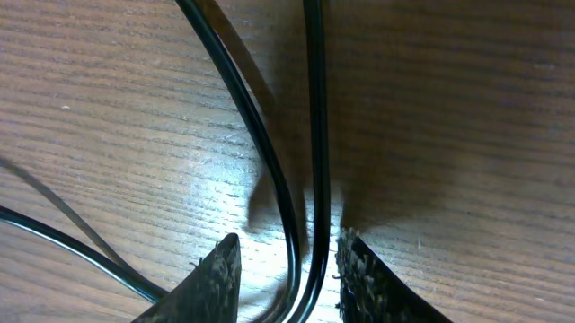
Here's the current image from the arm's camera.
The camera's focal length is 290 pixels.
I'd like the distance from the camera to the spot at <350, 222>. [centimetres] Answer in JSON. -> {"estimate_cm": 9.9}
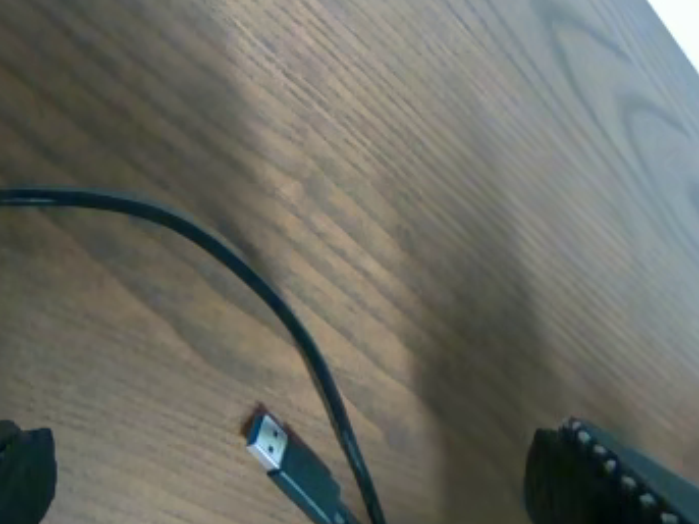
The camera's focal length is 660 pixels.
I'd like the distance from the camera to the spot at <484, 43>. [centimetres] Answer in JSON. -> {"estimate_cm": 32.0}
